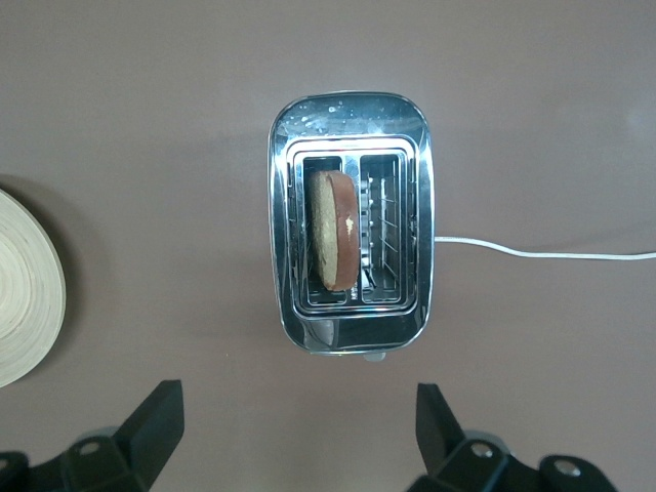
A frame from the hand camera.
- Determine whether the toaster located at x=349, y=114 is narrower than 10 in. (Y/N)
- Y
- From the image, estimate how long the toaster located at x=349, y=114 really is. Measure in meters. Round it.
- That's around 0.25 m.
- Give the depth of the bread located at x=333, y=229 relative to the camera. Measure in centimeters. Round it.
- 33 cm, roughly.
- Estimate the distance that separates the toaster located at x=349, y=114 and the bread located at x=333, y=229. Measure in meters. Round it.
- approx 0.11 m
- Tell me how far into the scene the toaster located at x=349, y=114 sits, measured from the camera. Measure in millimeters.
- Its depth is about 357 mm.
